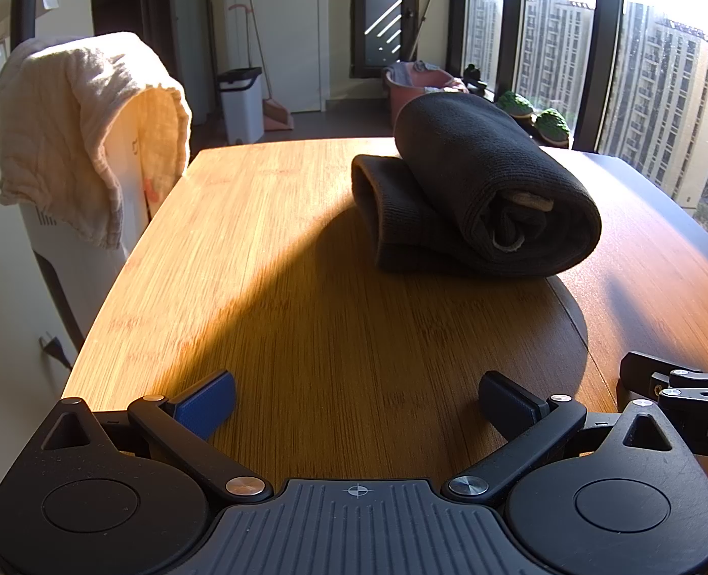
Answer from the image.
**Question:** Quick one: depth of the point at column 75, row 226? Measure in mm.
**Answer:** 257

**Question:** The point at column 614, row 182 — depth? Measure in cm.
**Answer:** 32.4

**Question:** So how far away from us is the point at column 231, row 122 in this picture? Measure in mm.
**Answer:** 1731

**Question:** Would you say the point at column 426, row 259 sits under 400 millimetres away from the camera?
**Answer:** Yep

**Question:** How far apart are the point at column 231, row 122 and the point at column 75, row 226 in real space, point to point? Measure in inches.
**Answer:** 67.5

